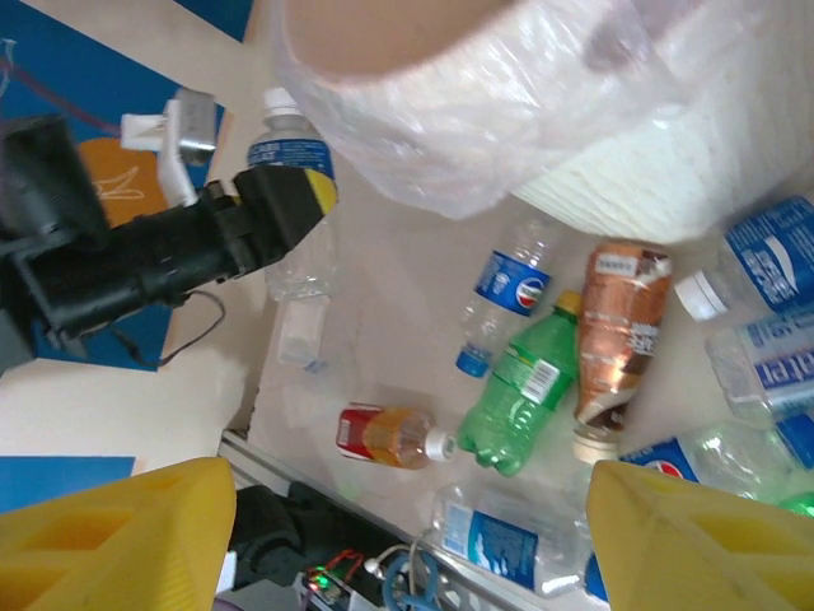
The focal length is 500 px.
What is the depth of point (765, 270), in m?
0.296
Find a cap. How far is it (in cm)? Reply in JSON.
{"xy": [696, 293], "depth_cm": 33.2}
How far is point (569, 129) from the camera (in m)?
0.201
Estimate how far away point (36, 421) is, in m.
0.622
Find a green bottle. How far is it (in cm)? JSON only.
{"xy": [536, 372], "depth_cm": 39.1}
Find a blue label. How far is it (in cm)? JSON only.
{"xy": [510, 283], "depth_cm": 42.5}
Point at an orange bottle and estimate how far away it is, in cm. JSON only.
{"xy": [402, 438], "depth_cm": 47.2}
